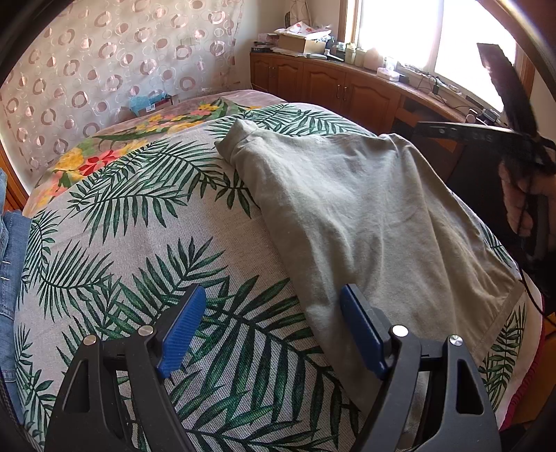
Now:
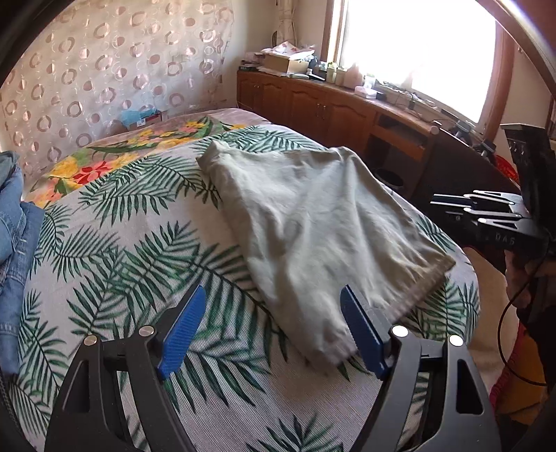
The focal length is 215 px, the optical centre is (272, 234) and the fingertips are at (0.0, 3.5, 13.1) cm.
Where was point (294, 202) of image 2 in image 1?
[357, 209]
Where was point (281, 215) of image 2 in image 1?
[347, 233]
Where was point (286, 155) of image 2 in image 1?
[331, 140]
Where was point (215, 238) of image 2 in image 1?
[252, 268]
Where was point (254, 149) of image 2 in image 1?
[288, 131]
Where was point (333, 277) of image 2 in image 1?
[422, 328]
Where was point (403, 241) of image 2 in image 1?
[477, 263]
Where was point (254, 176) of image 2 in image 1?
[299, 169]
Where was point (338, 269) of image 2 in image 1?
[426, 316]
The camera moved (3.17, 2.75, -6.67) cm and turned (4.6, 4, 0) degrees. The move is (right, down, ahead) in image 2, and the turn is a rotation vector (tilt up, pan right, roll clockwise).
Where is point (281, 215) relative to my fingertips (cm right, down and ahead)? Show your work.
Match in image 1: (347, 233)
Lens distortion: small
With the camera's turn undone = (347, 233) rotated by (-4.6, -4, 0) degrees = (331, 250)
Disparity in x = 331 − 281 = 50 px
Pixels from centre = 331 − 272 = 59 px
Depth = (focal length × move right − pixels from centre × move ahead) / disparity = (215 × 3.17 − 59 × (-6.67)) / 50 = (681.55 − (-393.53)) / 50 = 1075.08 / 50 = 21.5 cm
Right of the camera = (x − centre x) × depth / focal length = (281 − 272) × 21.5 / 215 = 0.9 cm
Down from the camera = (y − centre y) × depth / focal length = (215 − 234) × 21.5 / 215 = -1.9 cm
Offset = (right, down, depth) − fingertips = (0.9, -1.9, 21.5) − (0.0, 3.5, 13.1) = (0.9, -5.4, 8.4) cm
Would the fingertips close on that exact spot? no
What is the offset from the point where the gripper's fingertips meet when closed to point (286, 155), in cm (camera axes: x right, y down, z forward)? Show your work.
Match in image 1: (331, 140)
Lens distortion: too large to triangulate
Estimated depth ≈ 30.2 cm
Right of the camera ≈ 2.1 cm
Down from the camera ≈ -11.7 cm
Offset = (right, down, depth) − fingertips = (2.1, -11.7, 30.2) − (0.0, 3.5, 13.1) = (2.1, -15.2, 17.1) cm
Would the fingertips close on that exact spot? no
